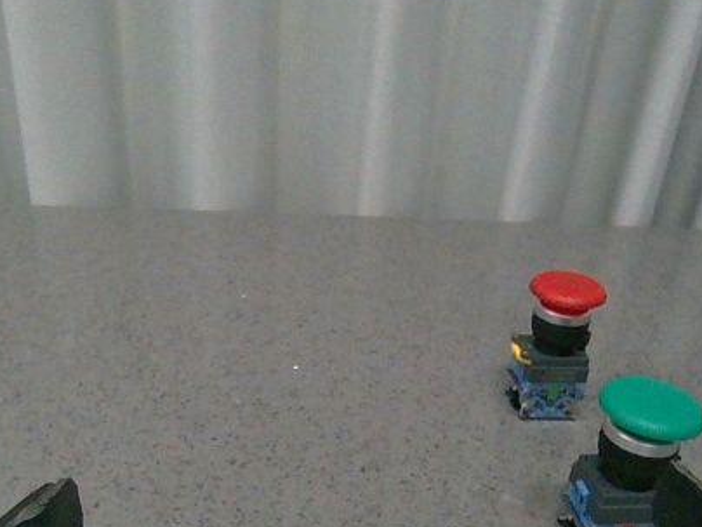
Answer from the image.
The gripper must shift which way to line up with the red-capped button near (567, 294), left or right?
Answer:
Hmm, right.
Do you need to move left to be aligned with the green-capped button near (652, 409)? (Y/N)
Answer:
N
In the direction the fingers point, how far is the green-capped button near (652, 409) ahead of the jaws?
Answer:
Roughly 0.137 m.
By how much should the gripper move forward to bring its tips level with the red-capped button near (567, 294)?
Answer:
About 0.240 m.
